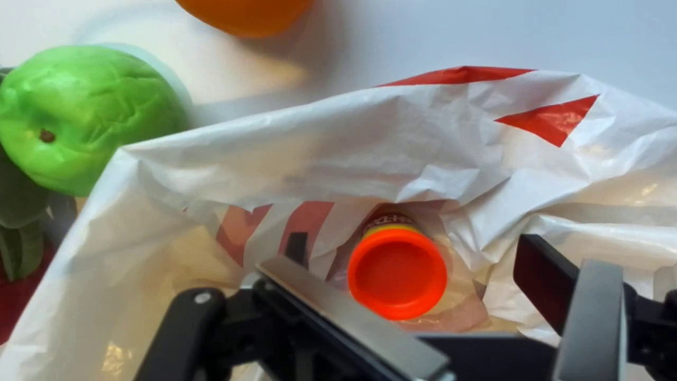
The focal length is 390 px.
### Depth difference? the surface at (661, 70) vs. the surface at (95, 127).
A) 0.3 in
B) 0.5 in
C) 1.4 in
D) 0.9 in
C

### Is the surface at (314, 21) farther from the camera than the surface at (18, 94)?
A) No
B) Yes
B

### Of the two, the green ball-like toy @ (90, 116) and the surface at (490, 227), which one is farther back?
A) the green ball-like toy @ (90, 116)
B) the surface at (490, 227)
B

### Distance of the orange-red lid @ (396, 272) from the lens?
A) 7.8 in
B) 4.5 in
A

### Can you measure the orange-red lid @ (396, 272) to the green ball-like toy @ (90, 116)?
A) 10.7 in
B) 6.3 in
B

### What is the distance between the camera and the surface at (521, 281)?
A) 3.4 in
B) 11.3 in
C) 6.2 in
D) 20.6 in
C

